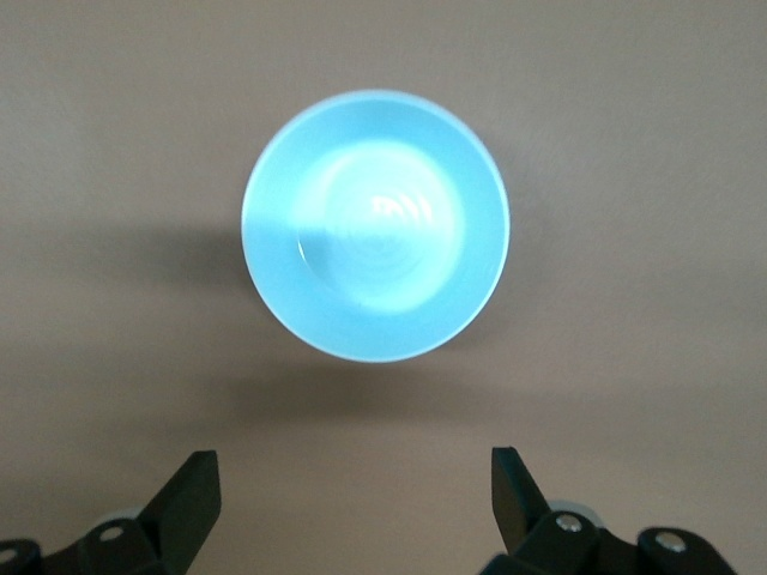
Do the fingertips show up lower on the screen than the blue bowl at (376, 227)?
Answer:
Yes.
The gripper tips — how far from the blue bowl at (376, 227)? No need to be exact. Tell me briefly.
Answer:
approx 13 cm
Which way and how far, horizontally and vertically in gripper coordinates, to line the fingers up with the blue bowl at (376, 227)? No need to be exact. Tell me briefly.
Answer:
Move the gripper 1 cm right and 8 cm up.
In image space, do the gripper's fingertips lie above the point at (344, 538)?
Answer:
Yes.
